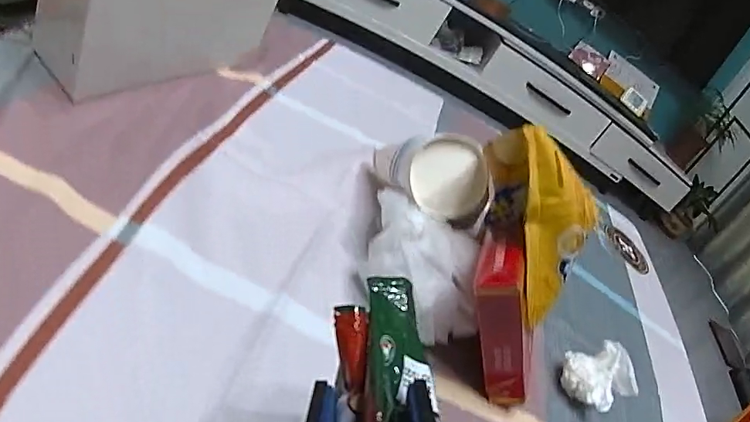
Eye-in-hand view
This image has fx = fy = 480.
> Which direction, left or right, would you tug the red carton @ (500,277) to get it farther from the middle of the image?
Right
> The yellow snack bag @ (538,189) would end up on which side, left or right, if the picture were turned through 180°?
Left
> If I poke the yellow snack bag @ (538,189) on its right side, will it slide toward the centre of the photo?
Yes
